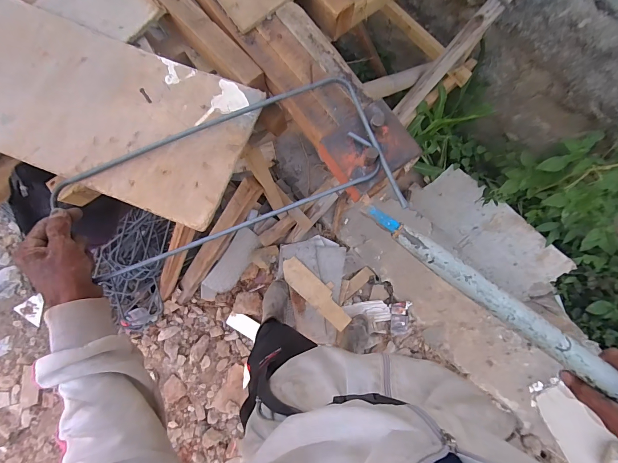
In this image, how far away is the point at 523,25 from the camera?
1.230 meters

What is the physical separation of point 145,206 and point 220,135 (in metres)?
0.132

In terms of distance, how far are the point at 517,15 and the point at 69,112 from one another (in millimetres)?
1503

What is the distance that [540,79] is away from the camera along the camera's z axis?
1317 millimetres

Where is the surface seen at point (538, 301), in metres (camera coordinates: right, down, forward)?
(1.119, 0.343, 1.588)

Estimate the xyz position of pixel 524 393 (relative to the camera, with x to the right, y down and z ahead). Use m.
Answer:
(0.838, 0.630, 1.265)

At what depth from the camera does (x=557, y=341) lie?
13.32 inches

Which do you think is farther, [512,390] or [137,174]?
[512,390]

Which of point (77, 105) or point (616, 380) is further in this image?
point (77, 105)

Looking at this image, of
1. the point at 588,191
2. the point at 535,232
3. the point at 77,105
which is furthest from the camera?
the point at 535,232

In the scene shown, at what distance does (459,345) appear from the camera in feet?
4.289

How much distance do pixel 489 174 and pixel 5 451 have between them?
2512 mm

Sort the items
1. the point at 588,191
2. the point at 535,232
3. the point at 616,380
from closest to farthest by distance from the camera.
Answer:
the point at 616,380, the point at 588,191, the point at 535,232

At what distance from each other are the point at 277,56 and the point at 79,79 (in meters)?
0.277

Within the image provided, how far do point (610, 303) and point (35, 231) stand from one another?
2.073 m

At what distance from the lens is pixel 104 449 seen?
31.4 centimetres

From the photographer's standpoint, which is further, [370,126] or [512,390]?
[512,390]

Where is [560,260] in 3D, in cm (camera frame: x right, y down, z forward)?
(121.5, 14.2, 157.3)

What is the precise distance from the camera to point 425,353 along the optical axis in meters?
1.322

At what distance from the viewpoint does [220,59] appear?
0.450m

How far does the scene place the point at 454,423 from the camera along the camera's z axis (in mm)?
278

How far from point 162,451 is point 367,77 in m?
2.121

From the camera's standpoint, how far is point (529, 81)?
136.4cm
